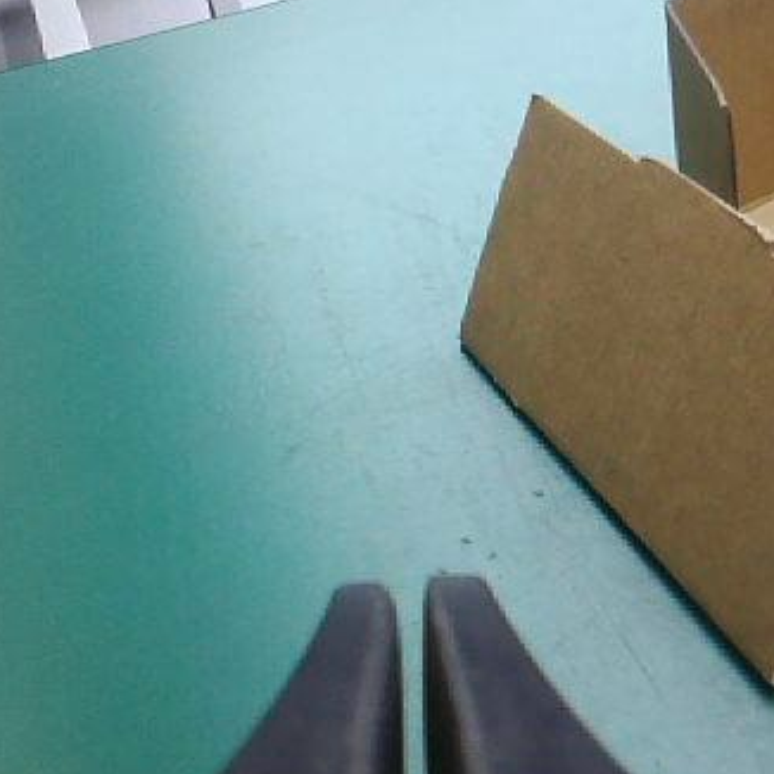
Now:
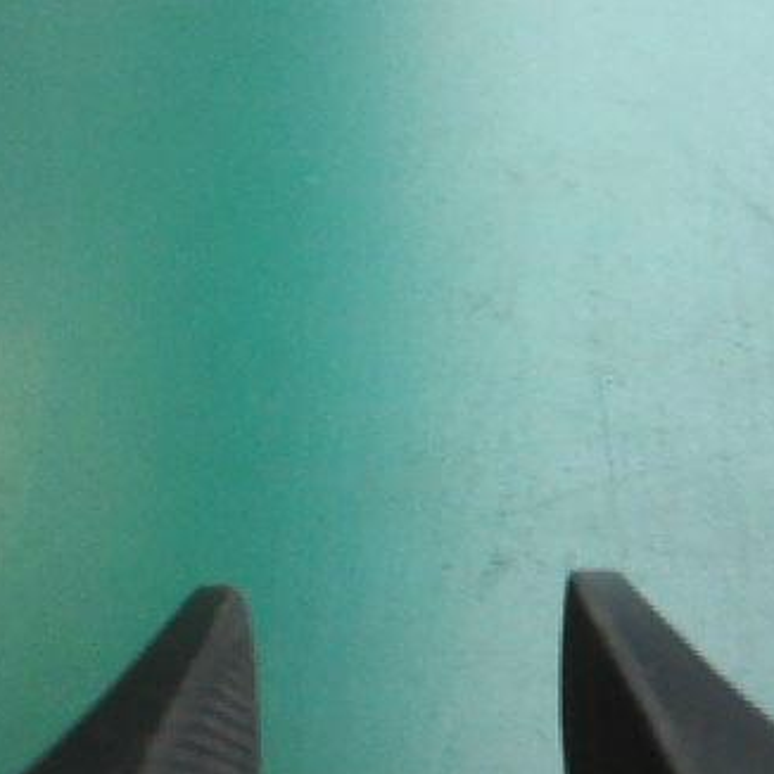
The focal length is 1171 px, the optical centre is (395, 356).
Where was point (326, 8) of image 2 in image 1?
[103, 192]
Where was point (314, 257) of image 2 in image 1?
[125, 326]
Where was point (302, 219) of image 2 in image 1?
[111, 308]
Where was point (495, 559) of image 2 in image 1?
[287, 447]
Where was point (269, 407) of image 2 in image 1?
[110, 415]
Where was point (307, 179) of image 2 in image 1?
[110, 286]
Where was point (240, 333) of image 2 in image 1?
[80, 381]
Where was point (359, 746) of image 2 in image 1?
[215, 574]
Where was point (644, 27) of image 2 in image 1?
[326, 144]
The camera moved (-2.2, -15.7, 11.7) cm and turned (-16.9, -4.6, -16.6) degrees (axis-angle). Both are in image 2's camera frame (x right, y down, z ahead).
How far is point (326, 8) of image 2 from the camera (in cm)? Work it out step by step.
Same point in image 1: (103, 192)
Lens distortion: small
Corrected for the turn = (103, 192) rotated by (16.9, 4.6, 16.6) degrees = (293, -249)
Parallax in y = -249 - 8 = -257 px
Pixels from centre = -249 - 356 = -605 px
Depth = (focal length · move down - pixels from centre · move ahead) / parallax = (1171 · (-15.7) - (-605) · 11.7) / (-257) = (-18384.7 - (-7078.5)) / (-257) = -11306.2 / (-257) = 44.0 cm
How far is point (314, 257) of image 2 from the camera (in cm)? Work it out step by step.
Same point in image 1: (125, 326)
Lens distortion: small
Corrected for the turn = (125, 326) rotated by (16.9, 4.6, 16.6) degrees = (280, -93)
Parallax in y = -93 - 257 = -350 px
Pixels from centre = -93 - 356 = -449 px
Depth = (focal length · move down - pixels from centre · move ahead) / parallax = (1171 · (-15.7) - (-449) · 11.7) / (-350) = (-18384.7 - (-5253.3)) / (-350) = -13131.4 / (-350) = 37.5 cm
